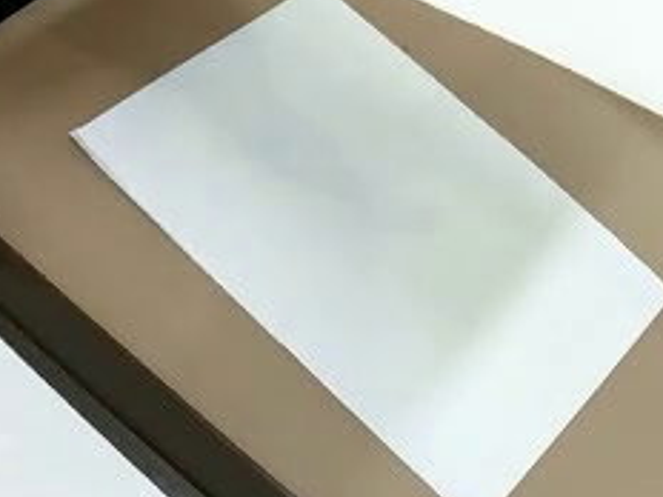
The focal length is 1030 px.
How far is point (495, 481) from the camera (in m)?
0.510
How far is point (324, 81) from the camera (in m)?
0.605
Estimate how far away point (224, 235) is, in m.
0.538
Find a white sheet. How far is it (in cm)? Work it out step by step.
Location: (361, 212)
Edge pixels: (199, 55), (576, 412)
Size in pixels = sqrt((576 - 199)**2 + (412 - 55)**2) = 519 px
Physical size ~ 29.8 cm
Depth = focal length * physical size / size in pixels = 1030 * 29.8 / 519 = 59.1 cm
